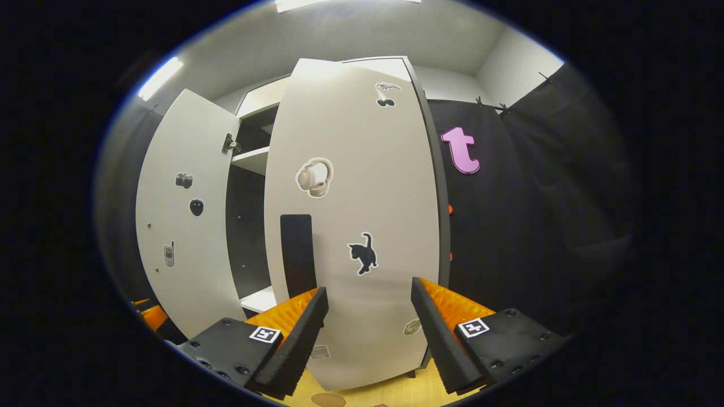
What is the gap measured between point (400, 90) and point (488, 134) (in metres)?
0.784

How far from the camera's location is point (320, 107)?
0.263 meters

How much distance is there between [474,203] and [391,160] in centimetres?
65.6

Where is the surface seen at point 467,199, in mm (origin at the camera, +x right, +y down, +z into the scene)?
(482, -43, 733)

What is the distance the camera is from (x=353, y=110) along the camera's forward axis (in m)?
0.273

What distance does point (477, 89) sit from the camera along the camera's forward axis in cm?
88.5

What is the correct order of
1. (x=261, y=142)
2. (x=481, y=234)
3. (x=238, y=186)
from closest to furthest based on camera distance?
1. (x=238, y=186)
2. (x=261, y=142)
3. (x=481, y=234)

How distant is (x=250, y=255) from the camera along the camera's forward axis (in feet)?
1.551

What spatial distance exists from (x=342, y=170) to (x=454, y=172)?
685mm

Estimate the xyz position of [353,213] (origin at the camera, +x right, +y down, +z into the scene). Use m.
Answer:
(-0.013, 0.010, 0.260)

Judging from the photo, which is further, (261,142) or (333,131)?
(261,142)

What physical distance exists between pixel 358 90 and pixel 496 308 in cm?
120.7

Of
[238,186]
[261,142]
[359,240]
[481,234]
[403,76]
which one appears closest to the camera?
[359,240]

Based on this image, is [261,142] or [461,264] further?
[461,264]

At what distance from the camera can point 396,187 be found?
0.276 metres

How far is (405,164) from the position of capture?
0.928 ft

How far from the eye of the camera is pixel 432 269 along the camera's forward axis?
0.896ft

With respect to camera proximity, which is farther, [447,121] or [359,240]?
[447,121]

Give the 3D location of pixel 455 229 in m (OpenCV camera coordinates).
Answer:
(0.415, 0.110, 0.728)

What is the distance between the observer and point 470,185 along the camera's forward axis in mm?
737

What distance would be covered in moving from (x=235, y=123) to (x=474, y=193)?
988mm

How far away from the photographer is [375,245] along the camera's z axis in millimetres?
261

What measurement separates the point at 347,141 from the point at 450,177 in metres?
0.651
